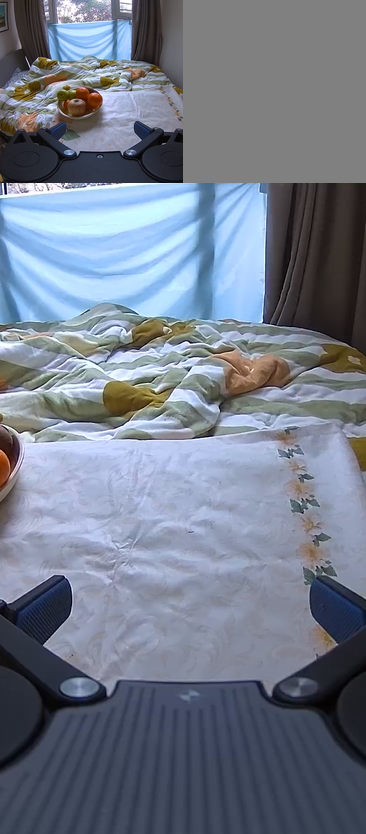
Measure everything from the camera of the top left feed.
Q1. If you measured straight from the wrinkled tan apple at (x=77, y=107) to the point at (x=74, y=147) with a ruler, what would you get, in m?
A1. around 0.14 m

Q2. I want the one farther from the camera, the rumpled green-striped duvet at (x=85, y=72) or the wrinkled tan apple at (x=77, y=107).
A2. the rumpled green-striped duvet

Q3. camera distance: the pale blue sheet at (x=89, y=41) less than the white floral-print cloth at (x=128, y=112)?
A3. no

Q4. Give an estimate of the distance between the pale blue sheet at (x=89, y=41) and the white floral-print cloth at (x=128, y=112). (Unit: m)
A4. around 1.38 m

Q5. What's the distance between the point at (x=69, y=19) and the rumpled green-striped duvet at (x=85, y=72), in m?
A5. around 0.96 m

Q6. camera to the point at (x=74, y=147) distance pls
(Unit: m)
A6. around 0.30 m

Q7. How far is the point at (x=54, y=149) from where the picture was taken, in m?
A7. around 0.06 m

